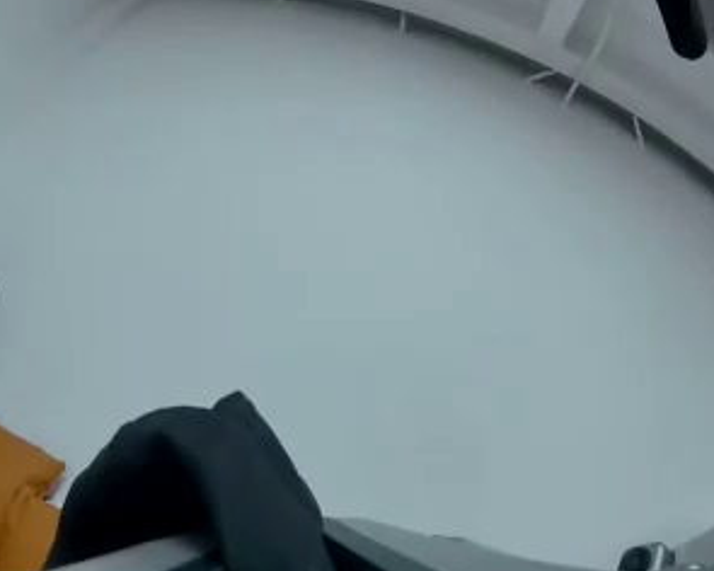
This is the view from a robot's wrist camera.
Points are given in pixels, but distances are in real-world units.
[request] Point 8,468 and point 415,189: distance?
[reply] 131.0 centimeters.
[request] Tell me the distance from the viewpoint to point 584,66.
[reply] 130.5 centimeters.
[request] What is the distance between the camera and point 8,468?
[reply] 50.3 centimeters.
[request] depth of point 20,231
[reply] 88.5 centimeters.
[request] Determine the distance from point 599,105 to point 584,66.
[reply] 36.1 centimeters.
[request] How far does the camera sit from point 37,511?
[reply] 47.1 centimeters.
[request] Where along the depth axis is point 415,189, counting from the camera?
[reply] 114.7 centimeters.
